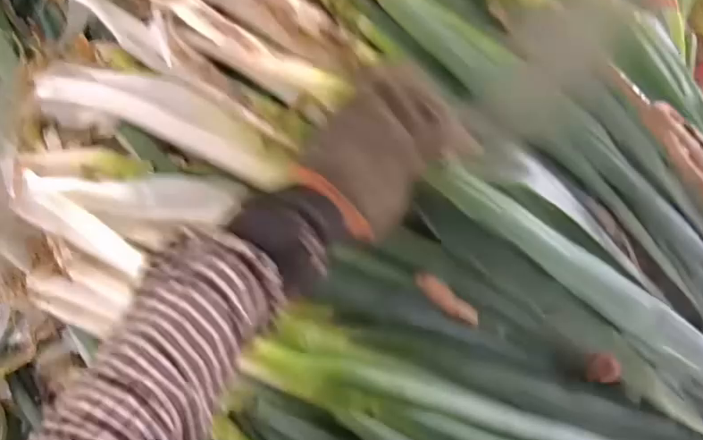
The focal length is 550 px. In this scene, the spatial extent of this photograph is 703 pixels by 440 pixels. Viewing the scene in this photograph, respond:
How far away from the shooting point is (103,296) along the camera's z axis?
0.424 m

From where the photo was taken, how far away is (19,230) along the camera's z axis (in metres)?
0.440

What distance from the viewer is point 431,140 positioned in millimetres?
374

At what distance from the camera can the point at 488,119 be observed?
48.3 cm

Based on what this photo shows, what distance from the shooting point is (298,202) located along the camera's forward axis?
1.149 feet

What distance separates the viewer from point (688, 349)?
0.404 m

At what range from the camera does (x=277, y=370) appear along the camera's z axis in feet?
1.288

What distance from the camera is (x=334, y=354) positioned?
398 mm
